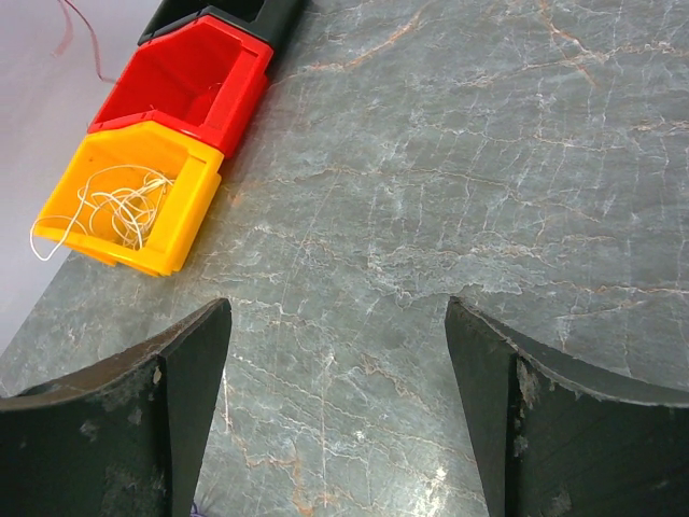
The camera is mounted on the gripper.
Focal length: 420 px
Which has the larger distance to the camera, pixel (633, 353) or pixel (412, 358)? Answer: pixel (412, 358)
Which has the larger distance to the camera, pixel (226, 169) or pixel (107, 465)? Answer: pixel (226, 169)
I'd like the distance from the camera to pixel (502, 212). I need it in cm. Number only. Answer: 23.6
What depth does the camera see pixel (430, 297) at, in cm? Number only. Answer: 23.9
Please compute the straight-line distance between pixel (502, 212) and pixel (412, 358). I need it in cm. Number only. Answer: 9.5
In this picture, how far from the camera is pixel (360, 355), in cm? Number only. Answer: 24.8
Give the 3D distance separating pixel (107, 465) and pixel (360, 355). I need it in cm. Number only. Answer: 18.4
